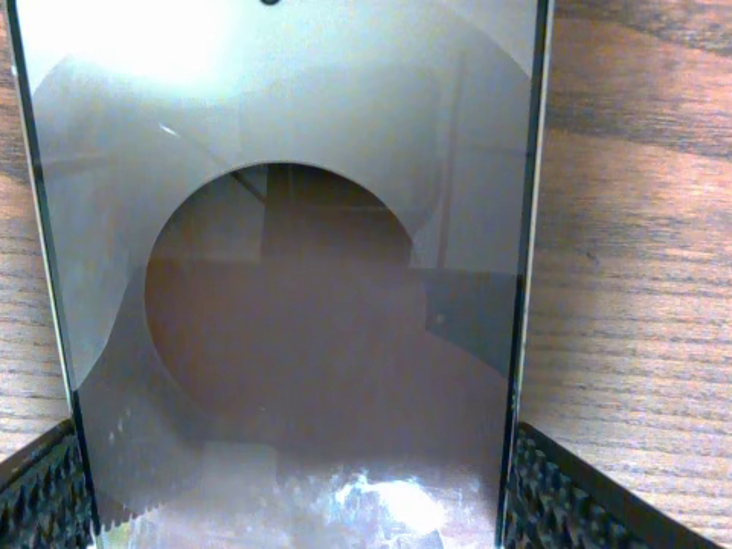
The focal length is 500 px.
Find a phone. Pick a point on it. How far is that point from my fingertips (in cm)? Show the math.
Where the fingertips would meet: pixel (303, 450), depth ≈ 9.5 cm
Phone: pixel (284, 144), depth ≈ 7.5 cm
Ahead = object depth - fingertip depth = 7.5 - 9.5 = -2.0 cm
Right of the fingertips ≈ -0.3 cm
Down from the fingertips ≈ -5.3 cm
Total distance = sqrt(ahead^2 + right^2 + down^2) = sqrt((-2.0)^2 + (-0.3)^2 + (-5.3)^2) = 5.7 cm
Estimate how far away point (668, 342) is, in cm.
9.1
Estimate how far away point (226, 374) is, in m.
0.084
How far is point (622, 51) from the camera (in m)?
0.078
